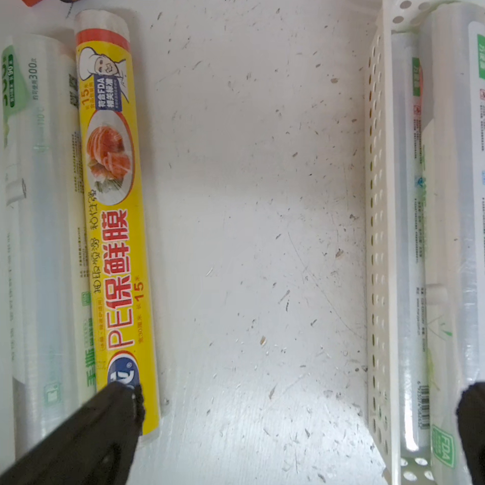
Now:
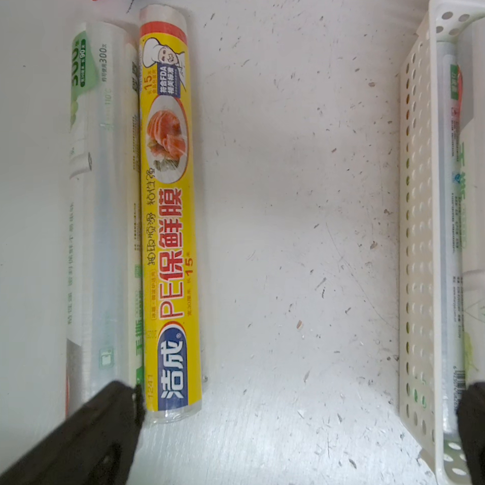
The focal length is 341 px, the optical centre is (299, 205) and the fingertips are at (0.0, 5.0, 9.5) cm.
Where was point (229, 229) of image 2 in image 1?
[185, 244]
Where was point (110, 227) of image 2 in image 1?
[51, 256]
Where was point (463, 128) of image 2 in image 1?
[424, 128]
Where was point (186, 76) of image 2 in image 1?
[129, 86]
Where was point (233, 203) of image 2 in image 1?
[189, 218]
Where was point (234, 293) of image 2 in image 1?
[193, 312]
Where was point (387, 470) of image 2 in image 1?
[358, 482]
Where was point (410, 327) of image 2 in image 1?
[375, 340]
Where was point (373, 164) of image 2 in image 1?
[337, 167]
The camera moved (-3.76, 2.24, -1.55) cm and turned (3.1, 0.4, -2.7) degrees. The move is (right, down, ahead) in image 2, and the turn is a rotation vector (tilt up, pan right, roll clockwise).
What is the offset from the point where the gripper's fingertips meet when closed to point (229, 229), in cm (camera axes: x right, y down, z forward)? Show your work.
In image 1: (185, 244)
Lens distortion: small
Corrected for the turn = (185, 244) rotated by (-3.1, -0.4, 2.7) degrees = (179, 257)
Disparity in x = 179 − 229 = -50 px
Pixels from centre = 179 − 299 = -120 px
Depth = (focal length × move right − pixels from centre × move ahead) ÷ disparity = (341 × (-3.76) − (-120) × (-1.55)) ÷ (-50) = (-1282.16 − 186) ÷ (-50) = -1468.16 ÷ (-50) = 29.4 cm
Right of the camera ≈ -6.1 cm
Down from the camera ≈ 1.9 cm
Offset = (right, down, depth) − fingertips = (-6.1, 1.9, 29.4) − (0.0, 5.0, 9.5) = (-6.1, -3.1, 19.9) cm
Between the fingers? no
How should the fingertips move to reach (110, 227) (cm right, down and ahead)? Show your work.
In image 1: (51, 256)
Lens distortion: small
Corrected for the turn = (51, 256) rotated by (-3.1, -0.4, 2.7) degrees = (43, 263)
Disparity in x = 43 − 110 = -67 px
Pixels from centre = 43 − 299 = -256 px
Depth = (focal length × move right − pixels from centre × move ahead) ÷ disparity = (341 × (-3.76) − (-256) × (-1.55)) ÷ (-67) = (-1282.16 − 396.8) ÷ (-67) = -1678.96 ÷ (-67) = 25.1 cm
Right of the camera = (x − centre x) × depth ÷ focal length = (110 − 299) × 25.1 ÷ 341 = -13.9 cm
Down from the camera = (y − centre y) × depth ÷ focal length = (227 − 205) × 25.1 ÷ 341 = 1.6 cm
Offset = (right, down, depth) − fingertips = (-13.9, 1.6, 25.1) − (0.0, 5.0, 9.5) = (-13.9, -3.4, 15.6) cm
Between the fingers? no
